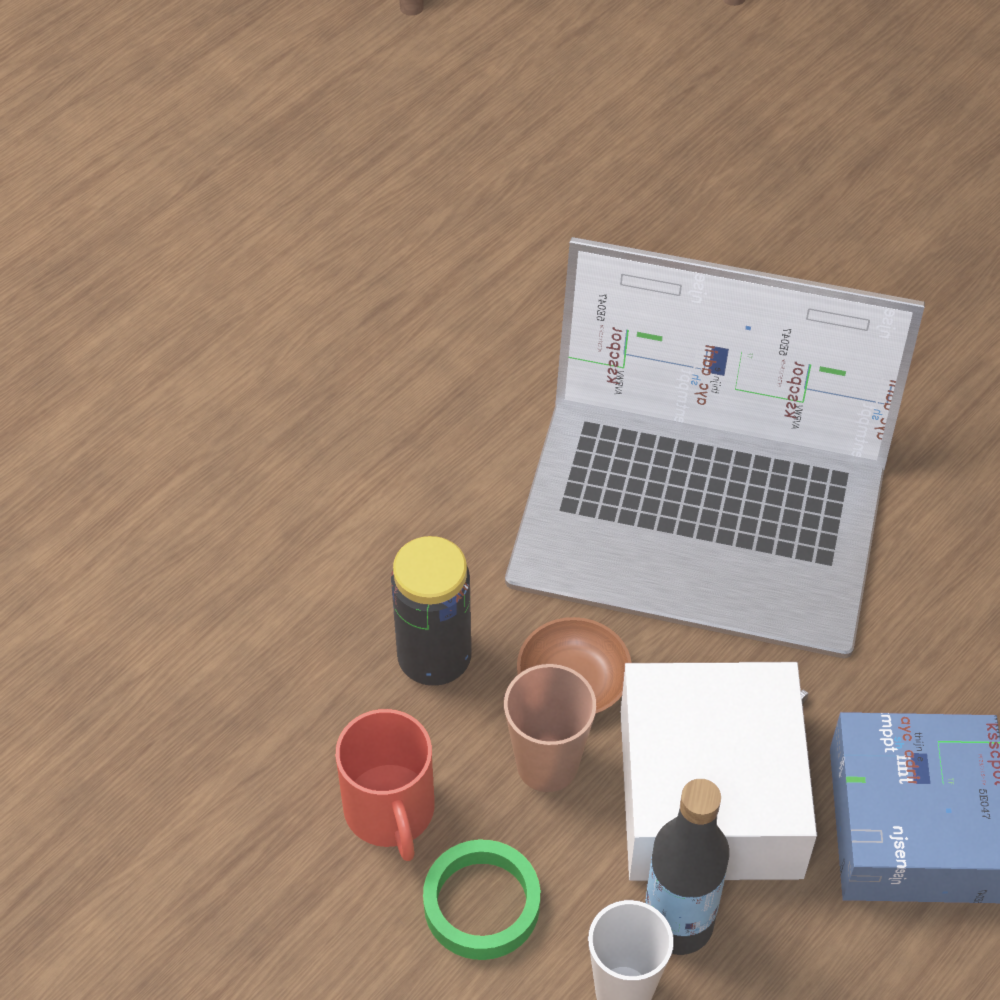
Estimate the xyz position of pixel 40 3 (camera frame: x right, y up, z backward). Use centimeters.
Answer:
(-54.1, 58.4, -234.6)

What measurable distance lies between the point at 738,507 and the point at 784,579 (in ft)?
0.295

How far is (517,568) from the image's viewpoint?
6.142ft

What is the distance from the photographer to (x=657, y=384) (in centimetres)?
193.6

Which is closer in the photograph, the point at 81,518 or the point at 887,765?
the point at 887,765

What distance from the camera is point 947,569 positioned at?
6.188ft

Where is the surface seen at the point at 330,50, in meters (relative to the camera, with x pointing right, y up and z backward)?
(-0.196, 0.519, -2.299)

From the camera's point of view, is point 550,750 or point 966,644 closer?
point 550,750

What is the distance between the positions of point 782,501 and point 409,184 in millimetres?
570

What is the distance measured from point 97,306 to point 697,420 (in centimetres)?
63.6

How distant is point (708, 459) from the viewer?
1.946 meters

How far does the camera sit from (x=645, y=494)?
1920 millimetres

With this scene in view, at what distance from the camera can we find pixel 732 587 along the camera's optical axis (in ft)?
6.102

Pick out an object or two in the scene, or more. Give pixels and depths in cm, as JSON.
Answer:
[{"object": "box", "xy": [917, 806], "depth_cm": 166.8}, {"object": "jar", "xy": [432, 610], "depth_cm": 170.2}]

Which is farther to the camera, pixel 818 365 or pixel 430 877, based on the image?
pixel 818 365

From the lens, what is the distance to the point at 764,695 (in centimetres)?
170.9

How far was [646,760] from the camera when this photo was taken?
1.672 m

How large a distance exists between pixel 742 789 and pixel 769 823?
37 millimetres
